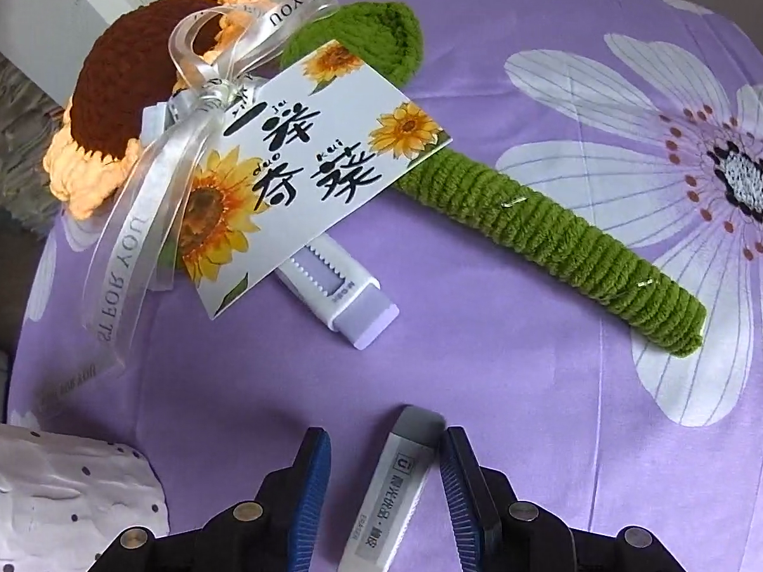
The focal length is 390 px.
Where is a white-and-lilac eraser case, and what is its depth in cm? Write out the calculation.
Position in the image: (339, 290)
Endpoints: (315, 315), (363, 267)
Span in pixels = √((363 − 315)² + (315 − 267)²) = 68 px
Physical span ≈ 2.4 cm
Distance = focal length × physical span / span in pixels = 390 × 2.4 / 68 = 13.8 cm
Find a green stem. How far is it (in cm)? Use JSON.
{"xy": [548, 227], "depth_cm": 11.5}
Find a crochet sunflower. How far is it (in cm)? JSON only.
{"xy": [123, 94], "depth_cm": 15.1}
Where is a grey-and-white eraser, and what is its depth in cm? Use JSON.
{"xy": [390, 506], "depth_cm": 11.8}
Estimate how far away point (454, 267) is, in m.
0.14
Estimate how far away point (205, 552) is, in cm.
6.2
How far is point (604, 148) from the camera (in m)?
0.14
